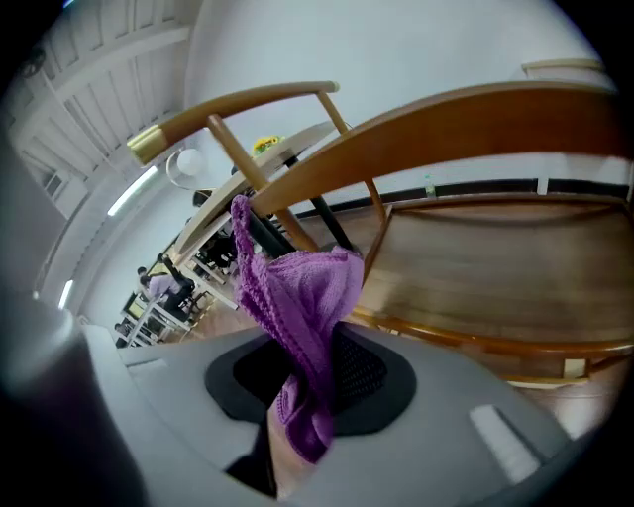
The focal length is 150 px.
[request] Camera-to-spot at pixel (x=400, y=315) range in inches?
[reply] 7.2 in.
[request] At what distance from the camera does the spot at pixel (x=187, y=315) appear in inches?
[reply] 75.2 in.
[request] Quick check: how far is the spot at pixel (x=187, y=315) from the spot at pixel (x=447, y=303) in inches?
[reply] 120.9 in.
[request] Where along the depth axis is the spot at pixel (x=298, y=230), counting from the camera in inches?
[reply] 6.9 in.
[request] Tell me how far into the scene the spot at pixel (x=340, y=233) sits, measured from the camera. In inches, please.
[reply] 34.1 in.
